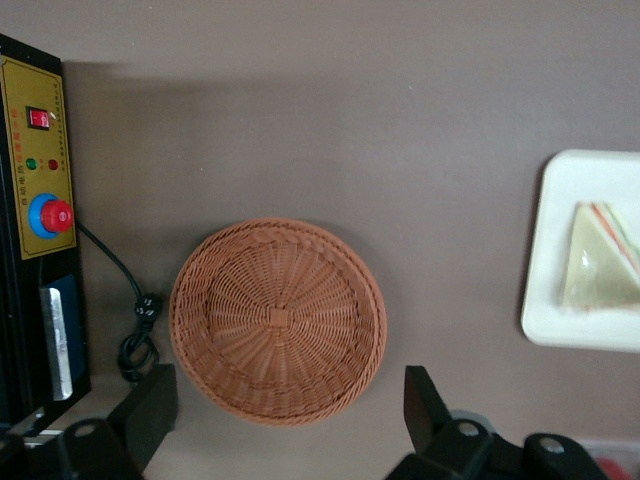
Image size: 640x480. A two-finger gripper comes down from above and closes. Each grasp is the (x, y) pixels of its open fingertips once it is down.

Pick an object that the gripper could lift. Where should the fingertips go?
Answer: [[131, 320], [160, 331]]

